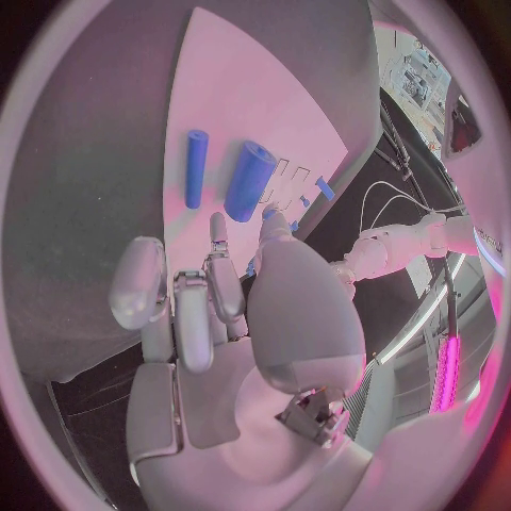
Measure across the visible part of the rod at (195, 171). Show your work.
Real size ≈ 4.9 cm
Edge pixels: (193, 208), (198, 130)
Size in pixels = √((198 − 193)² + (208 − 130)²) = 78 px
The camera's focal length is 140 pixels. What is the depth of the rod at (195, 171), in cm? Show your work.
Depth = focal length × real size ÷ size in pixels = 140 × 4.9 ÷ 78 = 8.8 cm
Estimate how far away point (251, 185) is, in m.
0.116
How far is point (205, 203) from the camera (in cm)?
13.8
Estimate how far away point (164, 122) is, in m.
0.066
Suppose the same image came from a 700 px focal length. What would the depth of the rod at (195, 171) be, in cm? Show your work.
Depth = focal length × real size ÷ size in pixels = 700 × 4.9 ÷ 78 = 44.0 cm
